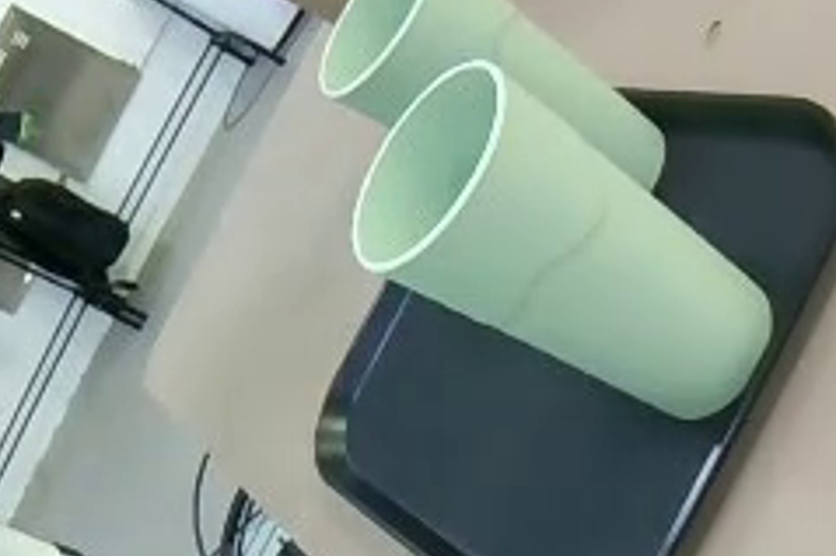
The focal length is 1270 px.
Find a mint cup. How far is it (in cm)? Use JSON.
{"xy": [487, 211], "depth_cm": 41.9}
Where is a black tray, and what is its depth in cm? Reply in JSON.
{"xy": [550, 491], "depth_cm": 57.8}
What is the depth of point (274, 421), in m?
0.872
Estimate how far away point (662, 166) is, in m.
0.600
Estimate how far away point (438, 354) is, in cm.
71.3
